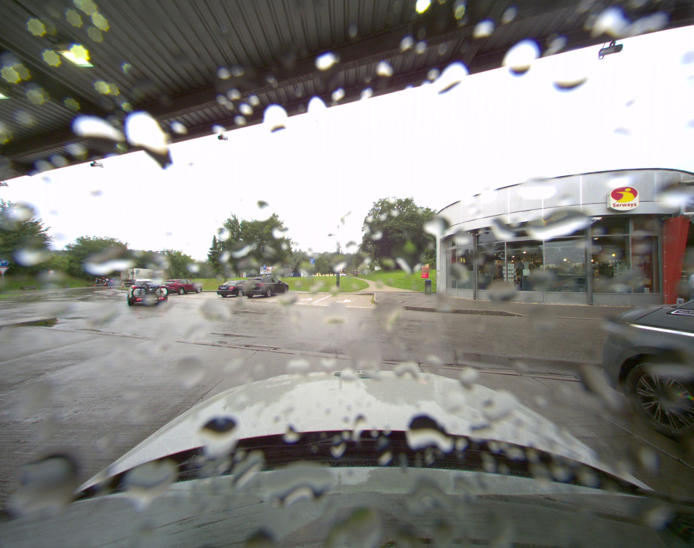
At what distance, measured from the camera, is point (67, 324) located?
29.2 feet

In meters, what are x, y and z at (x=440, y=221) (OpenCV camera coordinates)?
(5.72, -3.23, 16.78)

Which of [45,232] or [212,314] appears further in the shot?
[45,232]

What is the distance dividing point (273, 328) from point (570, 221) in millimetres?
13383

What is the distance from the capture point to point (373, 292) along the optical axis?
18910 millimetres

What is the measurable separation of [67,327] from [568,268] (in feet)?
116

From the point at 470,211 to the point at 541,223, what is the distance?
3.22 m

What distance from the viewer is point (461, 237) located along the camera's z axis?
16241 millimetres

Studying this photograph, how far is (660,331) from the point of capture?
246 cm

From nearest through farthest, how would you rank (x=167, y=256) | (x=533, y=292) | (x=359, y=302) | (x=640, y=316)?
(x=640, y=316) → (x=533, y=292) → (x=359, y=302) → (x=167, y=256)

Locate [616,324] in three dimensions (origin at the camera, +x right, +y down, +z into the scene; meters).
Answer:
(2.91, 0.56, 2.86)

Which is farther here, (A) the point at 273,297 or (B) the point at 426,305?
(A) the point at 273,297

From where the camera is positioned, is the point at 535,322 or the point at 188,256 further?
the point at 188,256

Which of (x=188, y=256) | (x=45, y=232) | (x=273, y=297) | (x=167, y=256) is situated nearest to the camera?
(x=273, y=297)

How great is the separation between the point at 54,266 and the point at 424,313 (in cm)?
6874

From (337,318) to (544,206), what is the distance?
33.5 feet

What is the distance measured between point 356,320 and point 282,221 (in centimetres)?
5043

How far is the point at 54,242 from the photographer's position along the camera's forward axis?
4423 cm

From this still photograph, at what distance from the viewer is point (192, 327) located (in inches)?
315

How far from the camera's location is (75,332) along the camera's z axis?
7296 millimetres

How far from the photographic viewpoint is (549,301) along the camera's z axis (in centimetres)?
1152

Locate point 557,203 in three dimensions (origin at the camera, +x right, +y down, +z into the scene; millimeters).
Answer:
(8798, -2901, 11104)

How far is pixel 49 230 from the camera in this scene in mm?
42032
